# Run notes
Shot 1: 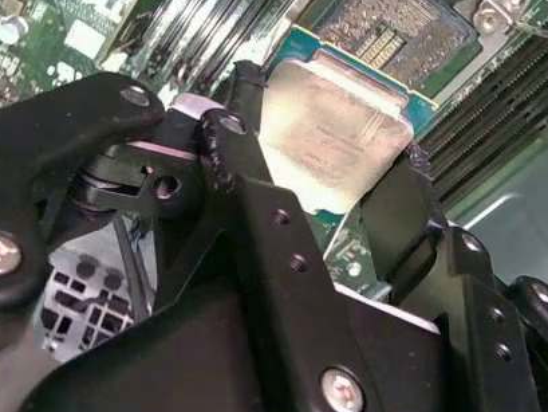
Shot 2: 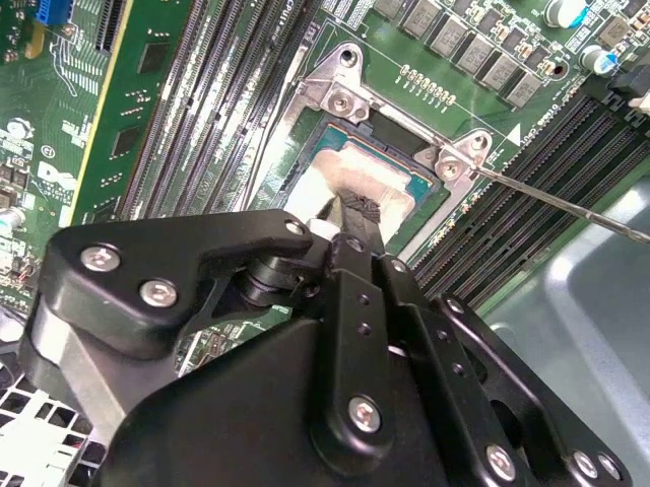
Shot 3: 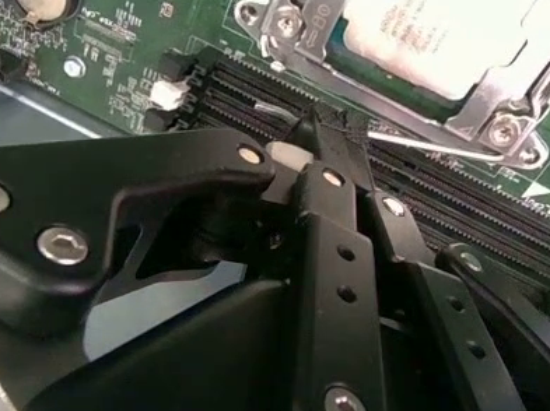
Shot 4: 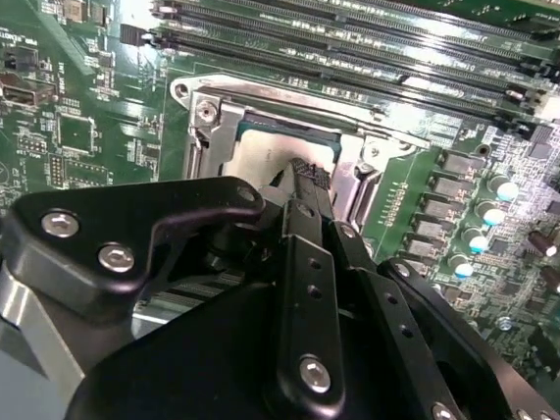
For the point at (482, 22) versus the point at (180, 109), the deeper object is the point at (180, 109).
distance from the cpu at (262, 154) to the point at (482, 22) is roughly 0.092 m
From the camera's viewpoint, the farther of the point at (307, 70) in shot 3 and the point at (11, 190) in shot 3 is the point at (307, 70) in shot 3.
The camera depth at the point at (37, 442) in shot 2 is 0.224 m.
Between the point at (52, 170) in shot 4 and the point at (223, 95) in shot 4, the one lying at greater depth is the point at (52, 170) in shot 4.
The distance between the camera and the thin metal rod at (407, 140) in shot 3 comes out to 0.171 m.
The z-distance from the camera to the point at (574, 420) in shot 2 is 0.092 m.
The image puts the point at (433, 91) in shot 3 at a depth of 0.156 m.
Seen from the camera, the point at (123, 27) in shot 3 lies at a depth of 0.180 m.
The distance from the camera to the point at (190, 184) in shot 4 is 0.101 m.
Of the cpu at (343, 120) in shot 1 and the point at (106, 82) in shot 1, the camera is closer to the point at (106, 82) in shot 1.
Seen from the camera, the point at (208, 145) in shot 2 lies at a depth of 0.149 m.
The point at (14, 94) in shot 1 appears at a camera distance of 0.227 m.
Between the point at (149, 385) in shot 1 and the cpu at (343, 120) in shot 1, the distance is 0.095 m.
